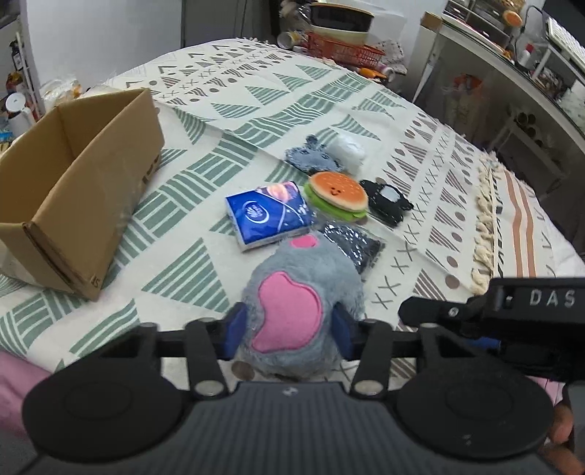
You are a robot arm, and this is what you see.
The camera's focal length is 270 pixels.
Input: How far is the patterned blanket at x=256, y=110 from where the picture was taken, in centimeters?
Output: 37.8
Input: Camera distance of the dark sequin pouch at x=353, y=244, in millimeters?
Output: 223
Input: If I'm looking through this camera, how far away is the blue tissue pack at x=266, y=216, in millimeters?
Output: 233
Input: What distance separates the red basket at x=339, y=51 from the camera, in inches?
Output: 21.0
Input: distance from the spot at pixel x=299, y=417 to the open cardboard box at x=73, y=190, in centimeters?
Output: 18.8
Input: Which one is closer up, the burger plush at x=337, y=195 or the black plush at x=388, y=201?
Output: burger plush
